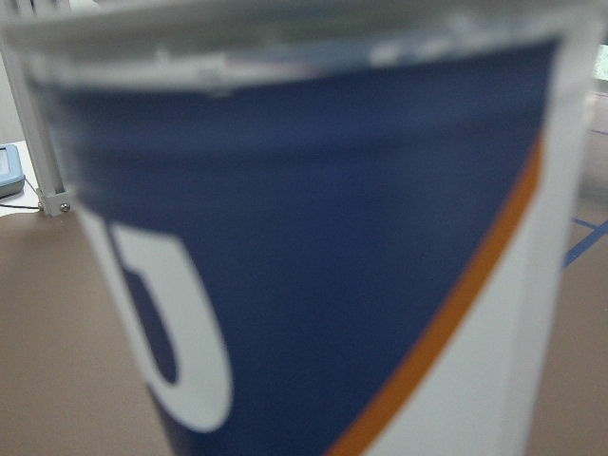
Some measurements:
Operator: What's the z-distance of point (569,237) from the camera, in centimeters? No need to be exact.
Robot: 44 centimeters.
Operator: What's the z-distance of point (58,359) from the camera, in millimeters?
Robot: 287 millimeters.
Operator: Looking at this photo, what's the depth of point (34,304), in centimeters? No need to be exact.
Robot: 34 centimeters.
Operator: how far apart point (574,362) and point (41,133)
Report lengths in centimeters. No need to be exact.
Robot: 48 centimeters.
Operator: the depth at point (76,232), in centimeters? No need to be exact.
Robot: 44 centimeters.
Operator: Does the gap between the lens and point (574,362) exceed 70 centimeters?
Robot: Nope.
